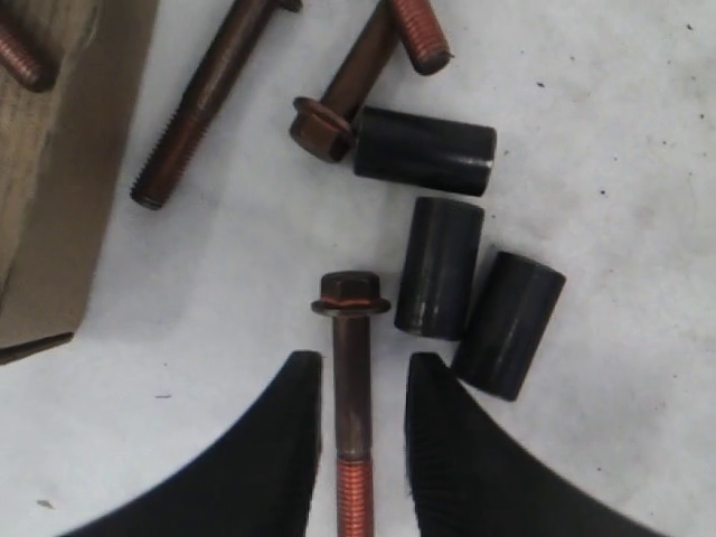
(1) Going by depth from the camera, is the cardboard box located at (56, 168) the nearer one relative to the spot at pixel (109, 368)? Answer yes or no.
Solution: yes
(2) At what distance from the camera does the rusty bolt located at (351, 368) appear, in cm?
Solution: The depth is 14.0 centimeters.
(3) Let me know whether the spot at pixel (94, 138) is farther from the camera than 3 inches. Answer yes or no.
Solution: yes
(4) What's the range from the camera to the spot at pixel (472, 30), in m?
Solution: Depth: 0.150 meters.
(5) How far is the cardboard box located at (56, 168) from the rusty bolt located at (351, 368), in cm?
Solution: Approximately 8.2 centimeters.
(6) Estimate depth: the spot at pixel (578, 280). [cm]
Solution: It's roughly 15.0 centimeters from the lens.
